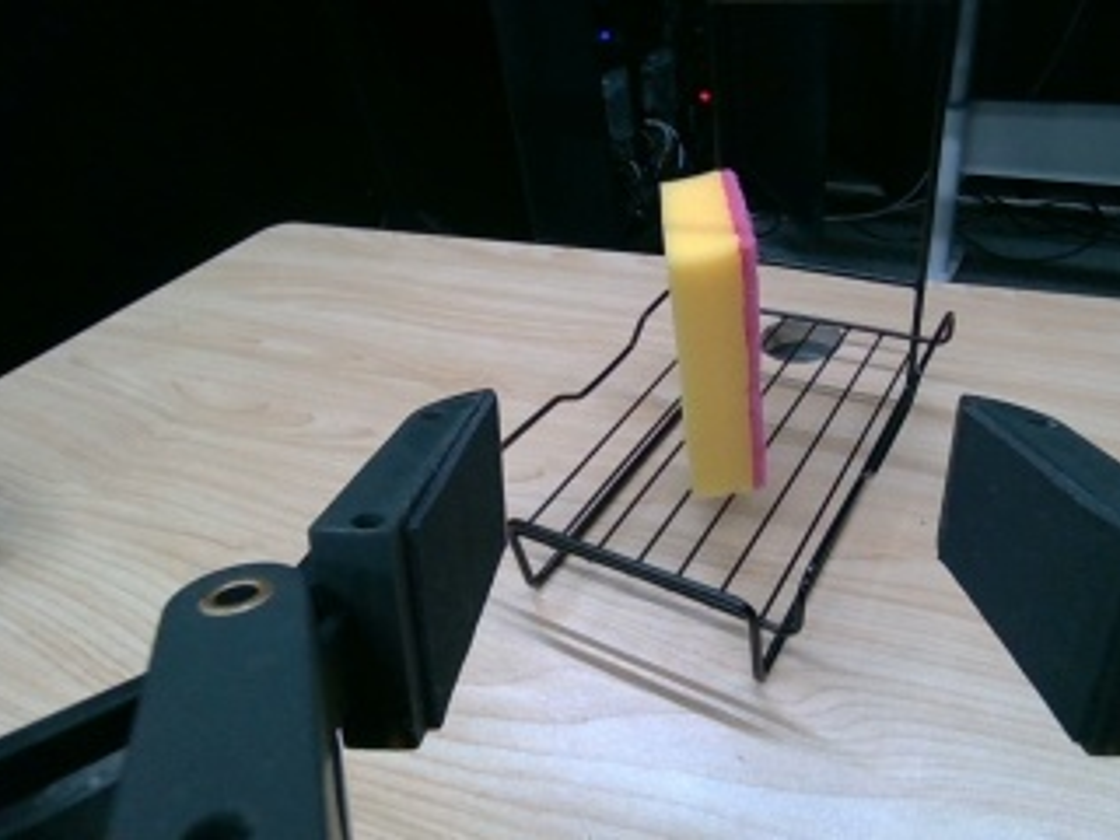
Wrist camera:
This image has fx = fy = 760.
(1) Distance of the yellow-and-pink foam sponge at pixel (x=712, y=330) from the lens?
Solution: 0.262 meters
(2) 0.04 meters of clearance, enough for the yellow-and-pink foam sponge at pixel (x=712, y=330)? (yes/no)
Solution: yes
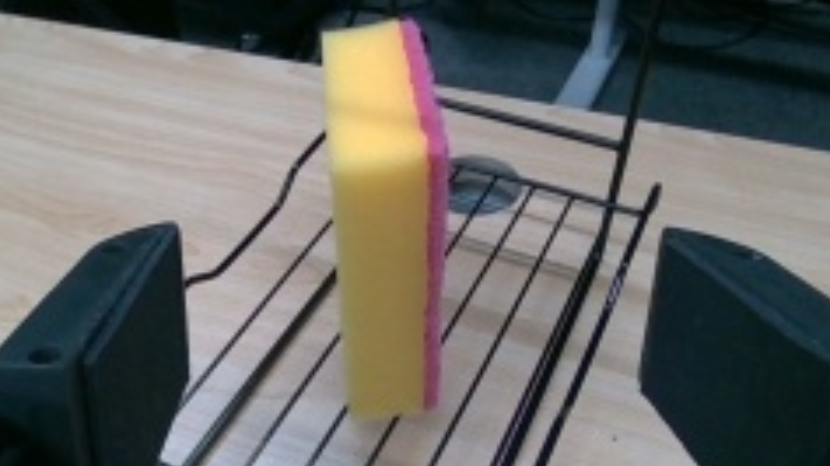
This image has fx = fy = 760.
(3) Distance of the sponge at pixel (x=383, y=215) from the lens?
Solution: 0.196 meters
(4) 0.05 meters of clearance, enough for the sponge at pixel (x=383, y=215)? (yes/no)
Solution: yes
